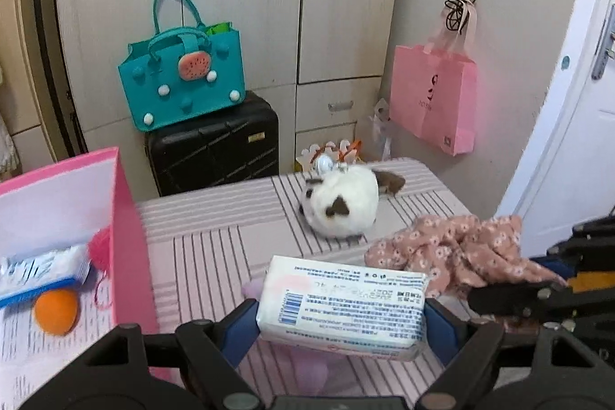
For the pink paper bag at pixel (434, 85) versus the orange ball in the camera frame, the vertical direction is up.
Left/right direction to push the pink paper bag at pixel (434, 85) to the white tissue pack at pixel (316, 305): left.
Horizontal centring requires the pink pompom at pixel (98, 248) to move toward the right.
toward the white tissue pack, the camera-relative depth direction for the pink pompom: closer
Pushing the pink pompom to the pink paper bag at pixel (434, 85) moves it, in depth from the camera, farther
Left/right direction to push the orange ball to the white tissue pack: right.
